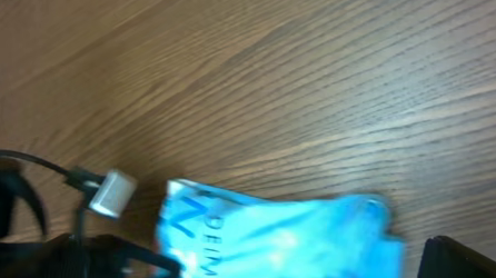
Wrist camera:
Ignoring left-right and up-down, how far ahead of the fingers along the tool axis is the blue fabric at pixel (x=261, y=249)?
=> About 6.7 inches.
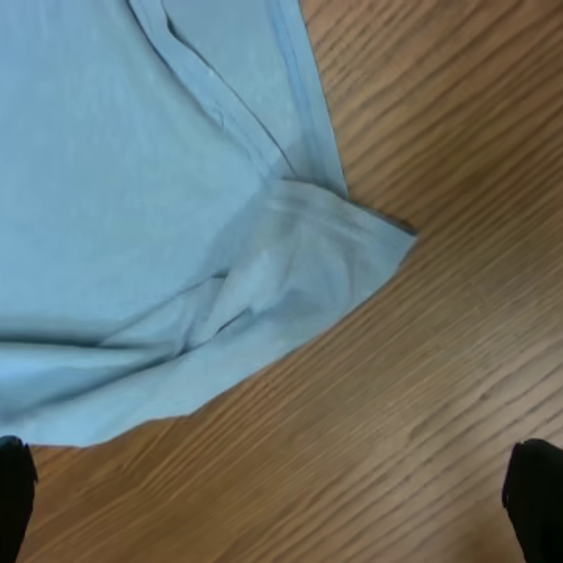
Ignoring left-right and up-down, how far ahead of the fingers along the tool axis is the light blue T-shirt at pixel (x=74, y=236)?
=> About 8.1 inches.
